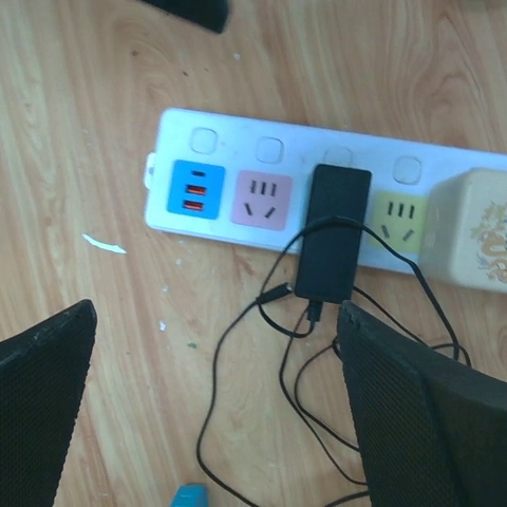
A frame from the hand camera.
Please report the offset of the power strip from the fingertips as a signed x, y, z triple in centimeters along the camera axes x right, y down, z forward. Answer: [0.3, -7.2, 13.5]
